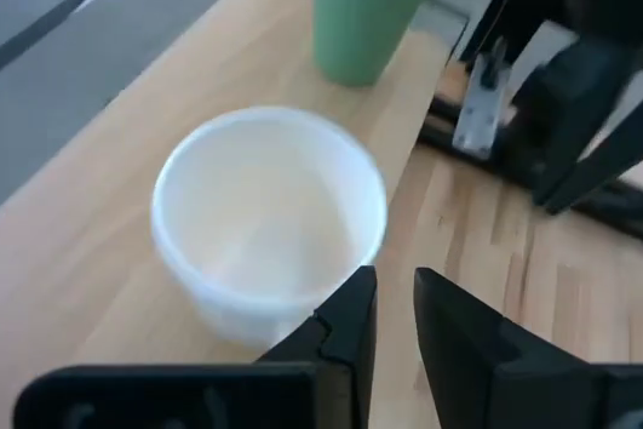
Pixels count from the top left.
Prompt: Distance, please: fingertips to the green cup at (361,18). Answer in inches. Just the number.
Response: 8.2

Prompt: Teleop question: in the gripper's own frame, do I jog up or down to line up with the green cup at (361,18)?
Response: up

